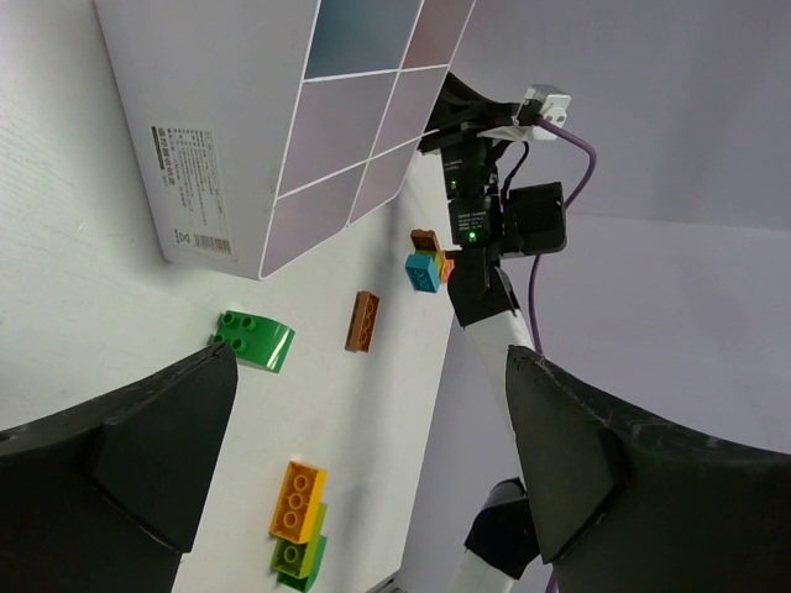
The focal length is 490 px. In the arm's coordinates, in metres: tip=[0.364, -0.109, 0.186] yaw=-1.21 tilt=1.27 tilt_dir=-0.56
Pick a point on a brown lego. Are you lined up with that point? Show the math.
Brown lego: at (366, 305)
Going straight down, the gripper lands at: (13, 300)
Offset right in the picture ≈ 0.326 m
Offset up in the picture ≈ -0.087 m
Picture right, in the arm's axes = (cos(yaw), sin(yaw)) = (cos(-1.21), sin(-1.21)) = (0.353, -0.936)
Picture up, in the arm's axes = (-sin(yaw), cos(yaw)) = (0.936, 0.353)
Move = offset right · picture right + offset up · picture up = 0.326 · (0.353, -0.936) + (-0.087) · (0.936, 0.353) = (0.034, -0.336) m
Target = tip + move = (0.364, -0.109) + (0.034, -0.336) = (0.398, -0.445) m
Distance to move = √(0.034² + (-0.336)²) = 0.338 m
Lined up (within 0.02 m)? 0.338 ≥ 0.02, so no
